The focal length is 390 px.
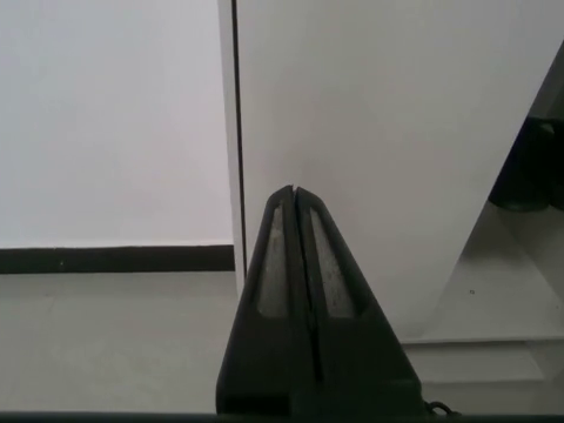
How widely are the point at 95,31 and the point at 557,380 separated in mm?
864

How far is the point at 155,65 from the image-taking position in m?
0.524

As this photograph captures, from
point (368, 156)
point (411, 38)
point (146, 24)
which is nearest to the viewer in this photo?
point (411, 38)

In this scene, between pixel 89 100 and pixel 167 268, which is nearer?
pixel 89 100

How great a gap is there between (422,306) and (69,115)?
55.7cm

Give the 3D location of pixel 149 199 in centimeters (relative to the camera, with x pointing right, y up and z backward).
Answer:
(-23.1, 2.1, -66.2)

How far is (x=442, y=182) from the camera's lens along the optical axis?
0.354 metres

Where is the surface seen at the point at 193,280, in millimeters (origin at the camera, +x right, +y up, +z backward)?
(-176, -136, -752)

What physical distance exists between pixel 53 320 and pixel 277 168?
586 mm

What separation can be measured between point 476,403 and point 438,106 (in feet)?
1.671

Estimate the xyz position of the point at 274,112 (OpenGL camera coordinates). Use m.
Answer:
(-0.006, 0.074, -0.291)

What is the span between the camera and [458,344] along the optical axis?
64.0 cm

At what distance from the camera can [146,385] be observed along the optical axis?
59.2 cm

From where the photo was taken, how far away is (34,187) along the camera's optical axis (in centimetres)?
63.1

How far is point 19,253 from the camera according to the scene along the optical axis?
27.94 inches

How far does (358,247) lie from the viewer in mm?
394

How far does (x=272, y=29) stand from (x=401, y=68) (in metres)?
0.098

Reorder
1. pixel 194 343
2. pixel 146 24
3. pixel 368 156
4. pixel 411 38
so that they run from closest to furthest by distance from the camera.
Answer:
1. pixel 411 38
2. pixel 368 156
3. pixel 146 24
4. pixel 194 343

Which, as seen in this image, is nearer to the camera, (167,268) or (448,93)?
(448,93)

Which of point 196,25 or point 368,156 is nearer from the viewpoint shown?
point 368,156

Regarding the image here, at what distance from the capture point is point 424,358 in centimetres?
62.2

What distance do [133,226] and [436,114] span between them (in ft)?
1.848

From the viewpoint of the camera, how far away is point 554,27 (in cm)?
27.6
